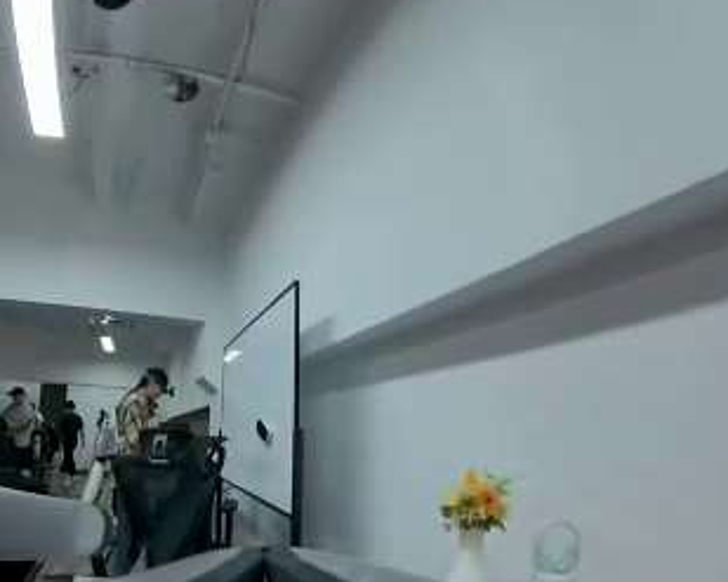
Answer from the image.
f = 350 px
Q: From the camera, how far is the point at (229,425)?
A: approx. 1927 mm
Q: Compared with the vase located at (472,561), is the point at (217,175) closer to the camera? Yes or no?
A: no
Q: How far back from the lens is the point at (215,234)?
A: approx. 3418 mm
